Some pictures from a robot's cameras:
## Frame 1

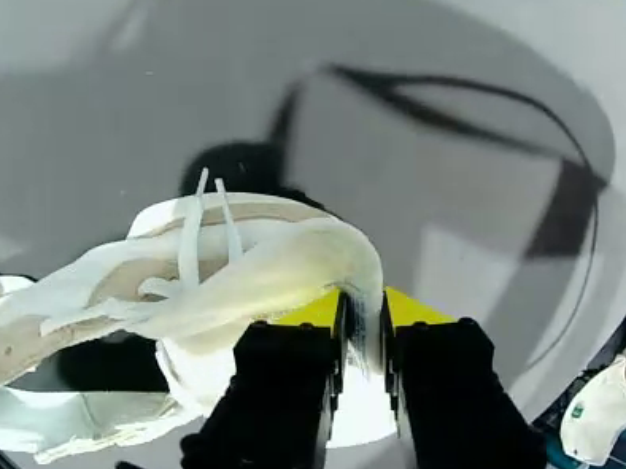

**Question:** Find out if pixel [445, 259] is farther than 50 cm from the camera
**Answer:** No

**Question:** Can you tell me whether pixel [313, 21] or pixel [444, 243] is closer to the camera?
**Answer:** Pixel [313, 21] is closer to the camera.

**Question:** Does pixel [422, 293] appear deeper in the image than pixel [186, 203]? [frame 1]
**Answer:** Yes

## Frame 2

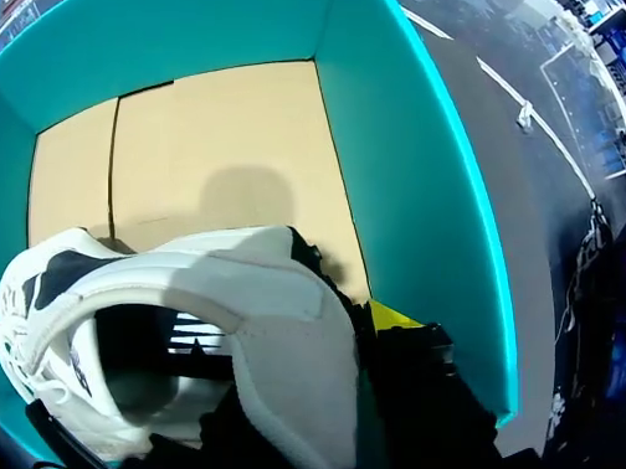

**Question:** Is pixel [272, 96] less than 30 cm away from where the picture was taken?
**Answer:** Yes

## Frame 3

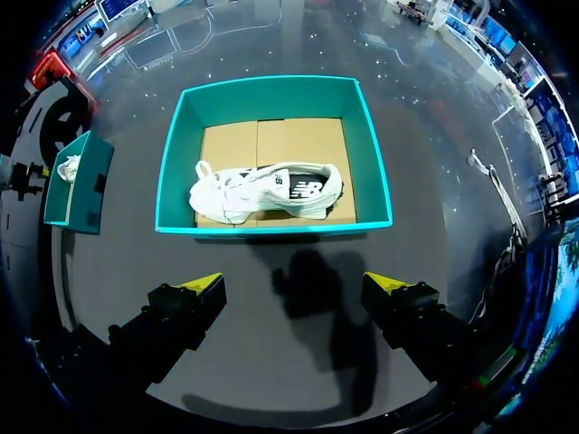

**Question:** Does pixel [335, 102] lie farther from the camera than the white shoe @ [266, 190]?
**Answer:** Yes

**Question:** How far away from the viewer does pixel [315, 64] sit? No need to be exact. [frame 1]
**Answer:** That's 19 cm.

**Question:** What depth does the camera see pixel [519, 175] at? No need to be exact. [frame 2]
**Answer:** Close to 26 cm.

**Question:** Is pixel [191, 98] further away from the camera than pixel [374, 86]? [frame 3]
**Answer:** No

